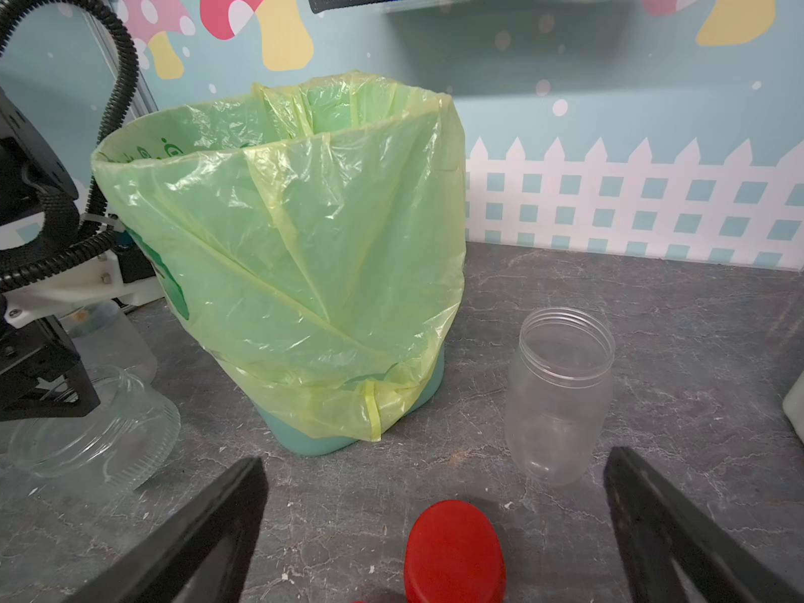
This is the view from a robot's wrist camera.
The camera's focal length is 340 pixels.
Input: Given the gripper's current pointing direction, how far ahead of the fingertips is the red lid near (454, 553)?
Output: Moving straight along its axis, the tool tip reaches the level of the red lid near (454, 553) after 6.9 centimeters.
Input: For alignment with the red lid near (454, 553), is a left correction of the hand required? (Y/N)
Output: N
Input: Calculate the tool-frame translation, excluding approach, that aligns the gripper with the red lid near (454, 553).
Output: In the gripper frame, pointing the fingers straight at the red lid near (454, 553) calls for a shift of 1.7 centimeters to the right and 16.3 centimeters down.
